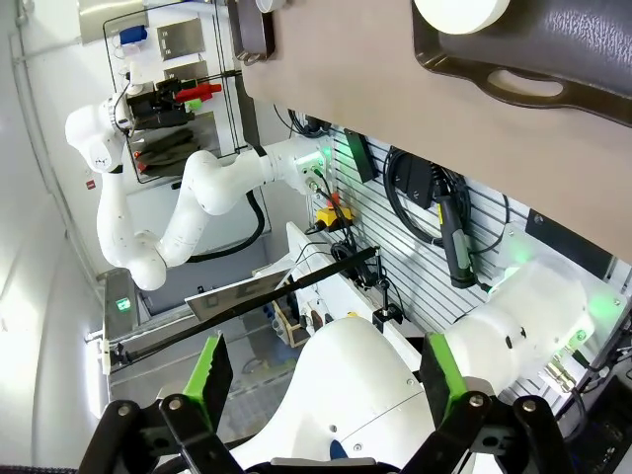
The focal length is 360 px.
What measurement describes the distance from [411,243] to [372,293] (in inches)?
11.68

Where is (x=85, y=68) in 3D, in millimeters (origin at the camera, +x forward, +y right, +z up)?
(2867, -2489, 1862)

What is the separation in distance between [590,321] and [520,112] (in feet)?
1.067

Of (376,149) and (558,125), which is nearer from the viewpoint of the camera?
(558,125)

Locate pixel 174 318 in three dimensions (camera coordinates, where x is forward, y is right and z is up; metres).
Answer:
(5.017, -2.215, -1.109)

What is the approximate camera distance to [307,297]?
1490 millimetres

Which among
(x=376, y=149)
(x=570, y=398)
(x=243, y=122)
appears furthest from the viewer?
(x=243, y=122)

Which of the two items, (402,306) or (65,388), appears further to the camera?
(65,388)

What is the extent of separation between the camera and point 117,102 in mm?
659

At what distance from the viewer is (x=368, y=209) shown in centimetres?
95.4

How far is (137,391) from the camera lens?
3.610m

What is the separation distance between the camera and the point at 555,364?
17.55 inches

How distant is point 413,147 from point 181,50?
374.8cm

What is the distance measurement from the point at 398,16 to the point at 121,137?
68.2 centimetres

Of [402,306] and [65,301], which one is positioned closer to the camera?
[402,306]

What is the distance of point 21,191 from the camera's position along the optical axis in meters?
2.673

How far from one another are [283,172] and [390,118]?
57.8cm

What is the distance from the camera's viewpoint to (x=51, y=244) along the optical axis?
10.641 feet

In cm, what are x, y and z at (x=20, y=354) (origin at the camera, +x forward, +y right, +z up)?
(204.0, -241.7, -87.6)

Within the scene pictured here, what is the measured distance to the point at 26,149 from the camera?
2.851 m

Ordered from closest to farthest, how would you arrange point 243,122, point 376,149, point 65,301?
1. point 376,149
2. point 65,301
3. point 243,122

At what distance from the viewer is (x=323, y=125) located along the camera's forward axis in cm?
97.6

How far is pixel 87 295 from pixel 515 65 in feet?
16.353
